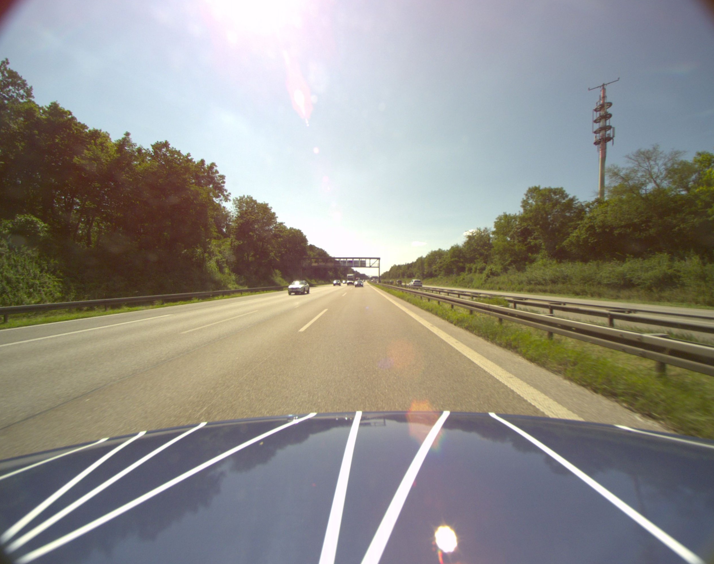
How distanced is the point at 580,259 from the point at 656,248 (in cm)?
784

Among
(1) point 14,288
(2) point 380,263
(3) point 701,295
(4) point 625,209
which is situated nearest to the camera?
(1) point 14,288

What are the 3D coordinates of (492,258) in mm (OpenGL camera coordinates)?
(33758, 5744, -64073)

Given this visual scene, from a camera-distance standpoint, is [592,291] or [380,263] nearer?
[592,291]

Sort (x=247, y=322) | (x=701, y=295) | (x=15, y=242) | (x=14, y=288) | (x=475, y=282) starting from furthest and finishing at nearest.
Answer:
(x=475, y=282) → (x=701, y=295) → (x=15, y=242) → (x=14, y=288) → (x=247, y=322)

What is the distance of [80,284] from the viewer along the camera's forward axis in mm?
17246

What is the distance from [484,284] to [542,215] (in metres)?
17.3

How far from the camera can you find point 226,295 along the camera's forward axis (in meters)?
31.0

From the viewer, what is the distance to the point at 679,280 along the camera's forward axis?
2174 centimetres

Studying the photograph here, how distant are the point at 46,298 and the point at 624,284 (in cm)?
4554

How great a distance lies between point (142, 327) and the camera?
10.2m

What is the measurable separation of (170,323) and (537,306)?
14.6m

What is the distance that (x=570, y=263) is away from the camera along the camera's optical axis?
117 feet

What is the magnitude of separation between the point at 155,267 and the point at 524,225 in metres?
56.8

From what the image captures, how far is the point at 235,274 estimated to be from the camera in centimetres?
3989

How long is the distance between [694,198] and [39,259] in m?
52.4

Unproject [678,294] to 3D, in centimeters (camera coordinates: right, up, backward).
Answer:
(2614, -102, -2088)

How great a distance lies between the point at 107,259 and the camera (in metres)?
20.8

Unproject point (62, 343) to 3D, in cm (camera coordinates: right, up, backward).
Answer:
(-877, -184, -777)

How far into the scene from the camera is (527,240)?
5736 cm

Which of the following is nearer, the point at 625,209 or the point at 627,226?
the point at 625,209

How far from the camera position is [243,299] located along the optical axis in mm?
24777

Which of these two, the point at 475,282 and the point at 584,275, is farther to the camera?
the point at 475,282
